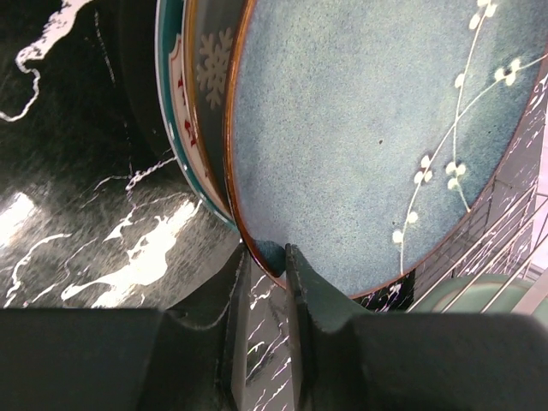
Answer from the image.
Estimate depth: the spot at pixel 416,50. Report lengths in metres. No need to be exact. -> I'd estimate 0.16 metres.
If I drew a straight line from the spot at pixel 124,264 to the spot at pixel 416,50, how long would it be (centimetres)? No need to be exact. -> About 18 centimetres.
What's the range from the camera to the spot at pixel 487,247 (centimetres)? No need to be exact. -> The camera is 54 centimetres from the spot at pixel 487,247.
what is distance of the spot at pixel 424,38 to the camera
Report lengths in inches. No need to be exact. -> Roughly 6 inches from the viewpoint.
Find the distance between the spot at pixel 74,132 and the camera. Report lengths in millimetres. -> Somewhere near 129 millimetres.
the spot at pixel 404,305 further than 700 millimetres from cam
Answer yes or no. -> no
